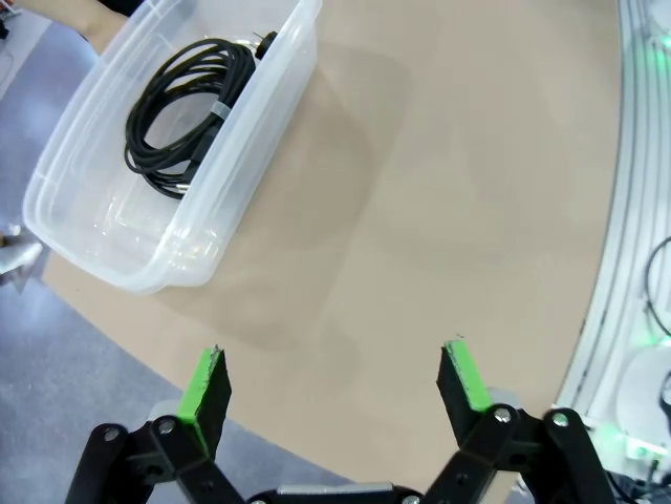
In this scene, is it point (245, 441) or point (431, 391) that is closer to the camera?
point (431, 391)

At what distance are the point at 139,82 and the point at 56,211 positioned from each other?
6.91 inches

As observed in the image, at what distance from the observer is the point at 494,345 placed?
310mm

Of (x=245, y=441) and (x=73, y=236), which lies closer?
(x=73, y=236)

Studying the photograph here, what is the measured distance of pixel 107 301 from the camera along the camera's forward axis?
37.6 centimetres

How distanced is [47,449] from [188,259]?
1.876 meters

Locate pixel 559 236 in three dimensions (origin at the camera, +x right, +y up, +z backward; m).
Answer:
(0.216, 0.021, -0.321)

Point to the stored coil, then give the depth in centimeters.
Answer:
(190, 105), 40.3 centimeters

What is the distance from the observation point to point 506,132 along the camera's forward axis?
35.0 centimetres

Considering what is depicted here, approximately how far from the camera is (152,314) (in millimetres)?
364

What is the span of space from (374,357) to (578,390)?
315 mm

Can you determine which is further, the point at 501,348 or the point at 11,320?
the point at 11,320

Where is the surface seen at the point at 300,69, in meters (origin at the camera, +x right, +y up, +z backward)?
(-0.034, 0.187, -0.345)

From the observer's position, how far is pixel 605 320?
42.4 cm

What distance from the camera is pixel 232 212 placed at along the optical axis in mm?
337

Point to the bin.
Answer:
[190,257]

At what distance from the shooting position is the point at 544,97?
0.353m

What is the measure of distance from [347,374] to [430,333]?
0.081 metres

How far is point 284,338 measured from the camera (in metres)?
0.339
